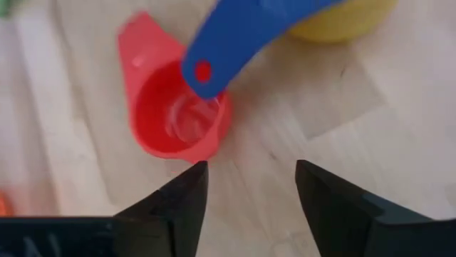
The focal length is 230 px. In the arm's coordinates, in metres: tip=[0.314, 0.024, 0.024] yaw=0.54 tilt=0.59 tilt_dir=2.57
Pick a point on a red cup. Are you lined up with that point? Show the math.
Red cup: at (179, 122)
Spot straight below the gripper: (261, 169)
Offset right in the image ≈ -0.050 m
Offset up in the image ≈ 0.030 m
Image right, in the arm's axes = (cos(yaw), sin(yaw)) = (cos(0.54), sin(0.54)) = (0.858, 0.514)
Image up, in the arm's axes = (-sin(yaw), cos(yaw)) = (-0.514, 0.858)
Move = offset right × image right + offset up × image up = -0.050 × (0.858, 0.514) + 0.030 × (-0.514, 0.858) = (-0.058, 0.000) m
Target = tip + move = (0.314, 0.024) + (-0.058, 0.000) = (0.256, 0.024) m
Length of the move = √((-0.058)² + 0.000²) = 0.058 m
Lined up (within 0.02 m)? 0.058 ≥ 0.02, so no
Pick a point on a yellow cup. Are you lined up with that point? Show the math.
Yellow cup: at (349, 20)
Spot straight below the gripper: (261, 169)
Offset right in the image ≈ 0.050 m
Offset up in the image ≈ 0.075 m
Image right, in the arm's axes = (cos(yaw), sin(yaw)) = (cos(0.54), sin(0.54)) = (0.858, 0.514)
Image up, in the arm's axes = (-sin(yaw), cos(yaw)) = (-0.514, 0.858)
Move = offset right × image right + offset up × image up = 0.050 × (0.858, 0.514) + 0.075 × (-0.514, 0.858) = (0.004, 0.090) m
Target = tip + move = (0.314, 0.024) + (0.004, 0.090) = (0.318, 0.114) m
Length of the move = √(0.004² + 0.090²) = 0.090 m
Lined up (within 0.02 m)? 0.090 ≥ 0.02, so no
